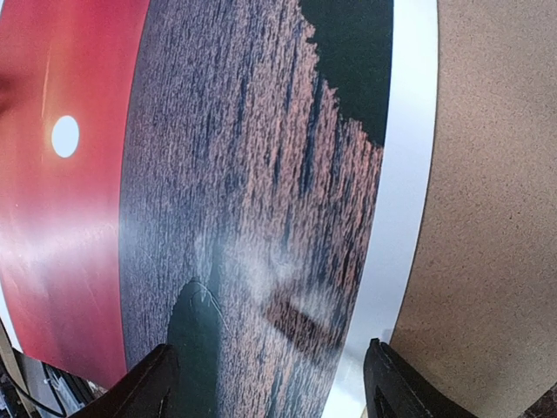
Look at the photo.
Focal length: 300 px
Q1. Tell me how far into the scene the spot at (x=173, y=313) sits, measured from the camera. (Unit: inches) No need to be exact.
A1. 6in

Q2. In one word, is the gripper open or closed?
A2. Open

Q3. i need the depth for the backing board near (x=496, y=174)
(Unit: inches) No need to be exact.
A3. 3in

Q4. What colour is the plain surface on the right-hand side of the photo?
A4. The plain surface on the right is brown.

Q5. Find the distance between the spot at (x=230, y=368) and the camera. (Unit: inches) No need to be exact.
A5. 5in

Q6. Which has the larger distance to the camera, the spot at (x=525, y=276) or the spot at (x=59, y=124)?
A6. The spot at (x=59, y=124)

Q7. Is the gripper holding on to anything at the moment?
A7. No, nothing held

